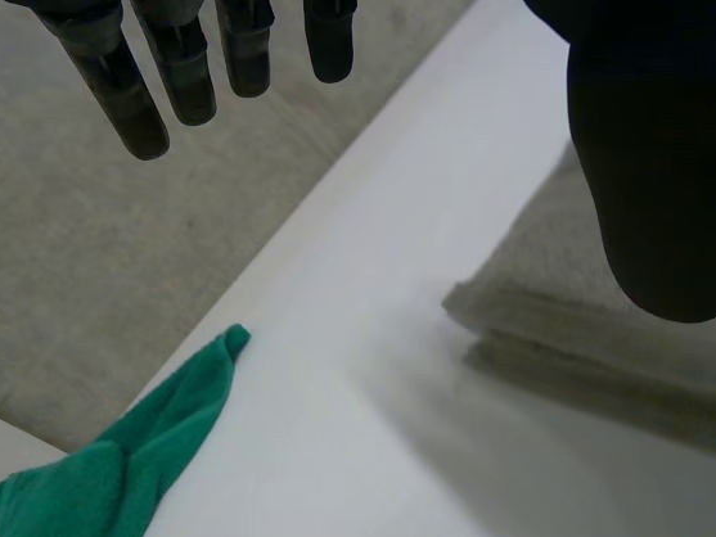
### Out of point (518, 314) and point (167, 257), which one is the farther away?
point (167, 257)

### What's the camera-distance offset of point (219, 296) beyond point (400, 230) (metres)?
0.303 m

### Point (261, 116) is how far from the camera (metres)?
0.696 m

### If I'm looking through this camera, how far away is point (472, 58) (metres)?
0.587 m

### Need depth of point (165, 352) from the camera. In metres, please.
0.718 m

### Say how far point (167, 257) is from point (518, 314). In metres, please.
0.551 m

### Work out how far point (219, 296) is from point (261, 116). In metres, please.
0.262 m

